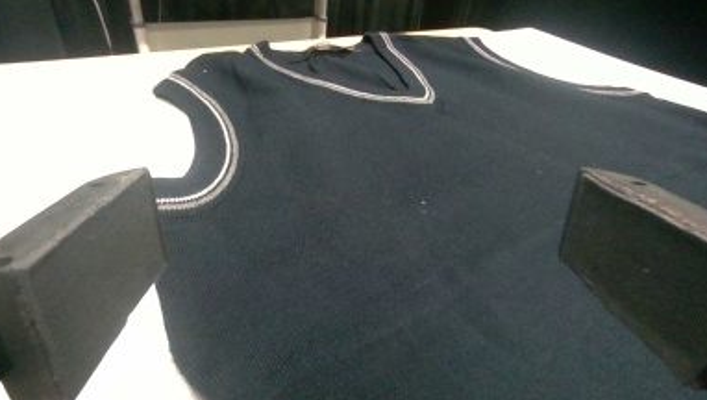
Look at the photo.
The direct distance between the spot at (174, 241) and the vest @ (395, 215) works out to 11.2cm.
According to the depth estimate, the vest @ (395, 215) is 21.8cm from the camera.
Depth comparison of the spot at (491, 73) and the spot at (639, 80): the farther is the spot at (639, 80).
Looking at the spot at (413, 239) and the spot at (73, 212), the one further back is the spot at (413, 239).
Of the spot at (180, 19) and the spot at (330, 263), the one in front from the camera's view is the spot at (330, 263).
